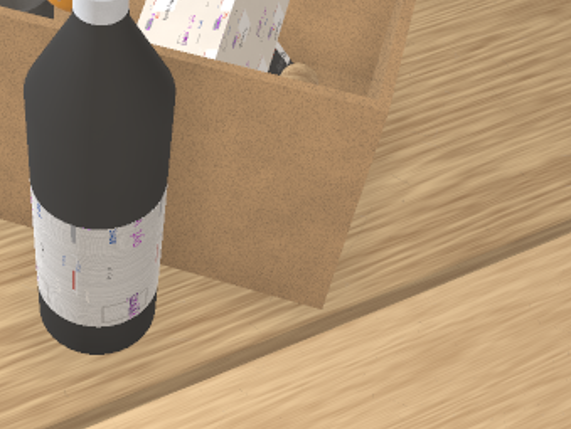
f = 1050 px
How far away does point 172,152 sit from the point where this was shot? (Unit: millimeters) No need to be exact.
704
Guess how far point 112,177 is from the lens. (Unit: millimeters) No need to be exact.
593
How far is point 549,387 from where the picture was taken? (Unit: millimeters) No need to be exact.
1657
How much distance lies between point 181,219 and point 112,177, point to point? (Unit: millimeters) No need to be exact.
169
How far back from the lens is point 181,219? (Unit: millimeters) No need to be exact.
759
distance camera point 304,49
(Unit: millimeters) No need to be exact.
951
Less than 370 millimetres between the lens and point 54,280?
No
